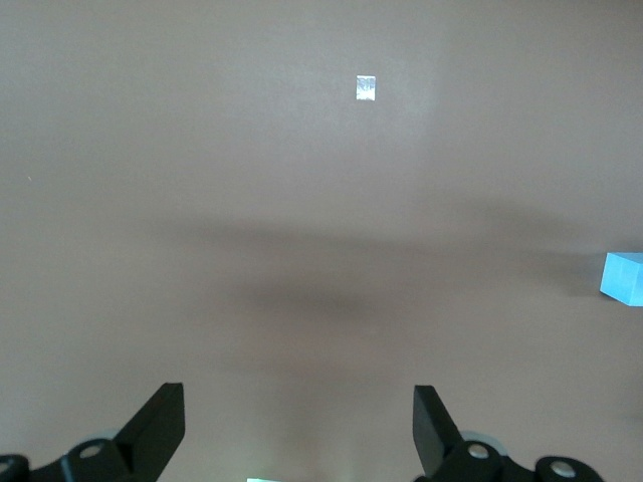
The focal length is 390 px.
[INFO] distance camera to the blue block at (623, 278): 53.7 centimetres.
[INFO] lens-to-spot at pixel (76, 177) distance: 53.2 centimetres.
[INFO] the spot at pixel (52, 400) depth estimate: 62.5 centimetres.
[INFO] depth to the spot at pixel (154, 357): 60.5 centimetres.
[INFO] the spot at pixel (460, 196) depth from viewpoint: 54.2 centimetres.
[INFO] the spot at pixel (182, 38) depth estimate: 48.7 centimetres.
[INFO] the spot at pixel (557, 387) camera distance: 62.1 centimetres.
